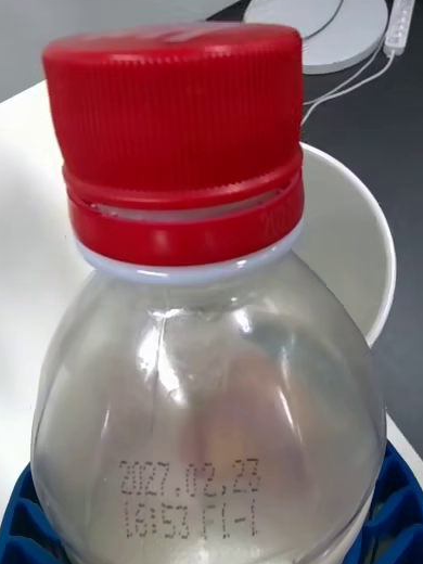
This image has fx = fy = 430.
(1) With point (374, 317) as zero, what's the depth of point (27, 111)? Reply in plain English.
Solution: Approximately 432 mm.
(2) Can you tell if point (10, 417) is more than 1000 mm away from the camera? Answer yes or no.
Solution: No.
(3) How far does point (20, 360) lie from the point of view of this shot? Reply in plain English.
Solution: Estimated at 533 mm.
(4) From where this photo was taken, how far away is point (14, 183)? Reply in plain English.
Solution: Maybe 645 mm.
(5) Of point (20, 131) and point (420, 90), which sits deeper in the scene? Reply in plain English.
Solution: It's point (420, 90).
